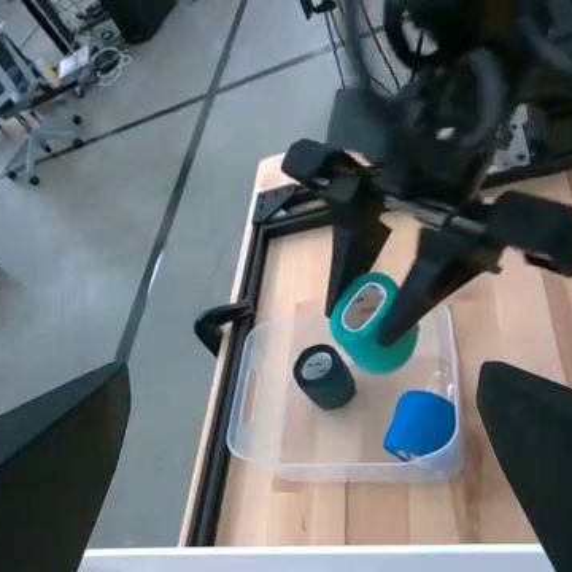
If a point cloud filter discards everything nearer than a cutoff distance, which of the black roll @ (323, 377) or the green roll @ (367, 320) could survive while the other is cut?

The black roll

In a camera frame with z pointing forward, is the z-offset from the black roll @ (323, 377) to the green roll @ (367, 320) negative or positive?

Negative

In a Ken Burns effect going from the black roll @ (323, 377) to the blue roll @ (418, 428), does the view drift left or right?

Right

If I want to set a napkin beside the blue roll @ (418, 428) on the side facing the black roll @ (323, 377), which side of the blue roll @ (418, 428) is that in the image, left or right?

Left

